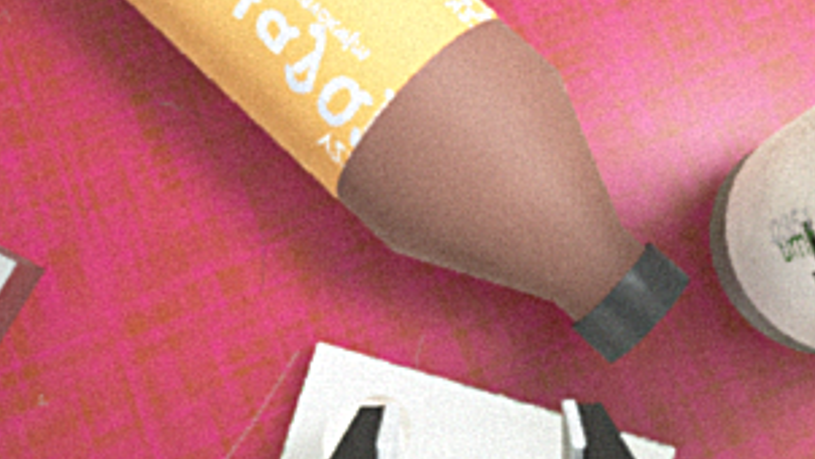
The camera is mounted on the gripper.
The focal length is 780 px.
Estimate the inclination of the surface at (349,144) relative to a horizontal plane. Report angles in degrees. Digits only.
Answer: 44
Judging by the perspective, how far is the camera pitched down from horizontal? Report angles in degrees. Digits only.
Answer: 80
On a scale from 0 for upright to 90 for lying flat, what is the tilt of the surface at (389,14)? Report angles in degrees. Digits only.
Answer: 80
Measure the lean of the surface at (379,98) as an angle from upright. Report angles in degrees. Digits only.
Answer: 71
